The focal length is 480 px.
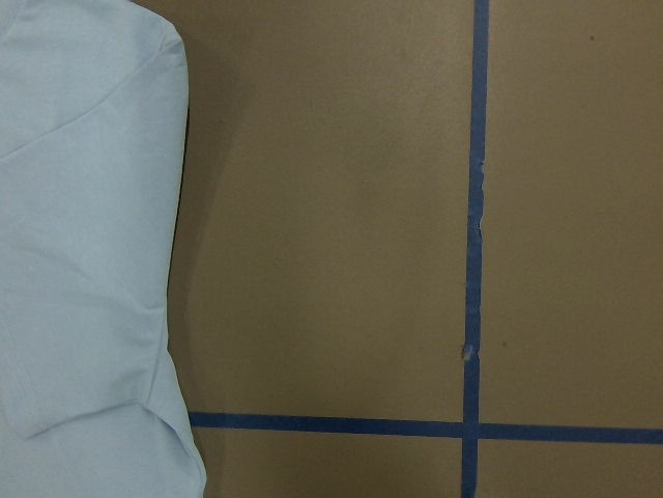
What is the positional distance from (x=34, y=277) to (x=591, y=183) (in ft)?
1.247

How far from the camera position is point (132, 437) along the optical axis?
0.315m

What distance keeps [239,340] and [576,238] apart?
0.234 metres

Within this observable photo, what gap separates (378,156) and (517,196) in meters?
0.097

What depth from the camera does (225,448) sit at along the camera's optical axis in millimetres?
316

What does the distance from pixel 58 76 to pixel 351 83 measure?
204 mm

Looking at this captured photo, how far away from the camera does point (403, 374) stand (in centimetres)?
31.6

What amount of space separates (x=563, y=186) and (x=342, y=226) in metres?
0.150

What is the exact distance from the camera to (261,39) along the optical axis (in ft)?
1.087

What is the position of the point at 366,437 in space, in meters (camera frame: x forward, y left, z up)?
(0.315, -0.022, -0.125)

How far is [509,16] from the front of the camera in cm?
32.7

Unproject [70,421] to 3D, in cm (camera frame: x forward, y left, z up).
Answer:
(31.7, 17.4, -11.6)

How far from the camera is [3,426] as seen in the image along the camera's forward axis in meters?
0.319

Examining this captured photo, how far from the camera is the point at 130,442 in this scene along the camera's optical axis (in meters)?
0.315

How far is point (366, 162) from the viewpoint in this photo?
1.065ft

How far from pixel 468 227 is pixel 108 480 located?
29.1 centimetres

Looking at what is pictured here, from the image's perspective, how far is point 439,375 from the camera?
315mm

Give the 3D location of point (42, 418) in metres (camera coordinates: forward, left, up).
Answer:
(0.317, 0.192, -0.114)
